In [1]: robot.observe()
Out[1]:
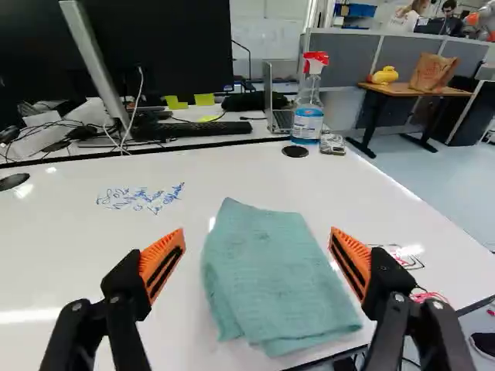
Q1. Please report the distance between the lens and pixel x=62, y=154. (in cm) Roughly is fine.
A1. 54

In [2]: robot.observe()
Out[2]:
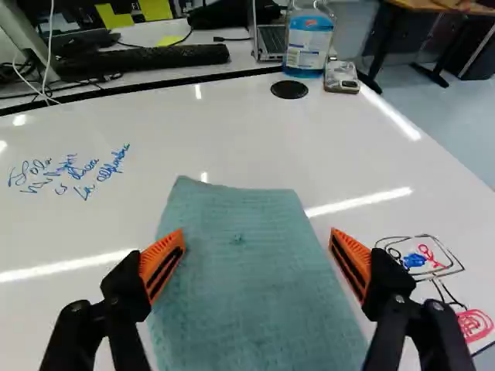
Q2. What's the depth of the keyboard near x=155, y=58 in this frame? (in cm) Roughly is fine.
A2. 49

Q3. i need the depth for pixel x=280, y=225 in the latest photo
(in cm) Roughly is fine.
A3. 22

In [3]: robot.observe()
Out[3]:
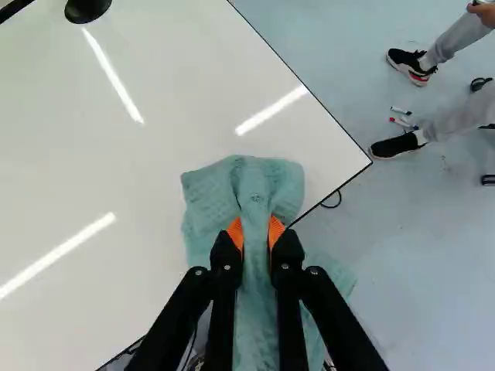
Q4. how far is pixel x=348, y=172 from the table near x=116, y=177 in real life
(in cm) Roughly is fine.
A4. 32

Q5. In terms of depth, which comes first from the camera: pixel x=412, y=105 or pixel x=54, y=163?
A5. pixel x=54, y=163

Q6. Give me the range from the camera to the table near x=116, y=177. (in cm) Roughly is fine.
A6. 25

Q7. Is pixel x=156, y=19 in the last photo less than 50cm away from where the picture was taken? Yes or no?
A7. yes

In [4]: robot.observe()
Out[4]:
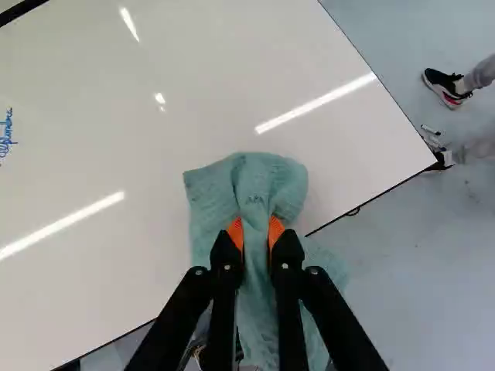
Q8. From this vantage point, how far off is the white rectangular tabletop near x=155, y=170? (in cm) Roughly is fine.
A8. 26

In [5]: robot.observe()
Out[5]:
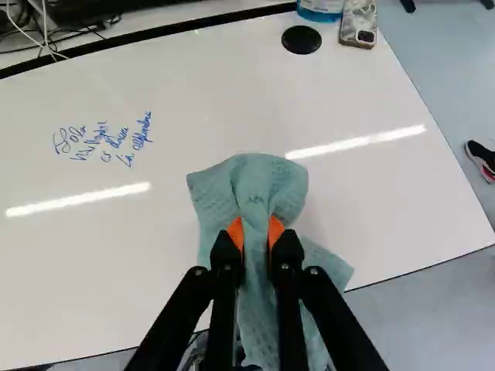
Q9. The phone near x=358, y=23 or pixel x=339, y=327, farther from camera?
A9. phone near x=358, y=23

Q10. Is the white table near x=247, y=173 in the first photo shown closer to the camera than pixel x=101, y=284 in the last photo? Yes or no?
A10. no

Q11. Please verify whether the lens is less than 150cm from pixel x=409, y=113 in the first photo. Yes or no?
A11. no

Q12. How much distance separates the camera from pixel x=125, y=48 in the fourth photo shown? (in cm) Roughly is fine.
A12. 30

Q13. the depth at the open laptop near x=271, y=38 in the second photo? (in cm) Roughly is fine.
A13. 57

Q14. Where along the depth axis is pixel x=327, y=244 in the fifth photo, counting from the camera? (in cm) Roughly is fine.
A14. 29

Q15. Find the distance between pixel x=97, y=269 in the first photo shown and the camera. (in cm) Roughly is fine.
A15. 27

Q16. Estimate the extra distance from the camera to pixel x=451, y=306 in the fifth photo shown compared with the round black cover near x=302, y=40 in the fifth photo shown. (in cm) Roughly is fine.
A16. 54

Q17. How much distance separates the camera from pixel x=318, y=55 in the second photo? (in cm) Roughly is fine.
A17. 43

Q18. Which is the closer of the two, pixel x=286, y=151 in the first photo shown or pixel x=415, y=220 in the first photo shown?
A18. pixel x=415, y=220 in the first photo shown

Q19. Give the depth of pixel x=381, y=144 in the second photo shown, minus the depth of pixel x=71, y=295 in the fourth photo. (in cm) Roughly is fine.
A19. 10

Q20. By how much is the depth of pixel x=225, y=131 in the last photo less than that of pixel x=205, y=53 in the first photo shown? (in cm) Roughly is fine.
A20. 19

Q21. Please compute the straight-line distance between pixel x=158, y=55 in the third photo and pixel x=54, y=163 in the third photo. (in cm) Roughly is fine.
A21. 22

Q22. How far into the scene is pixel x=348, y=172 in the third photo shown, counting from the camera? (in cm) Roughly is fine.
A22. 25

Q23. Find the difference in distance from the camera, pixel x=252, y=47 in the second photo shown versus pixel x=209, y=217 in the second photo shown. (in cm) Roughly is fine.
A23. 36

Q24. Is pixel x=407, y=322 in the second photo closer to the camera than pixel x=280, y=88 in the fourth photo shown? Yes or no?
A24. yes

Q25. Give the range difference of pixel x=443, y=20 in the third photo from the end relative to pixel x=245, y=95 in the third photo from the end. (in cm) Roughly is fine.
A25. 97

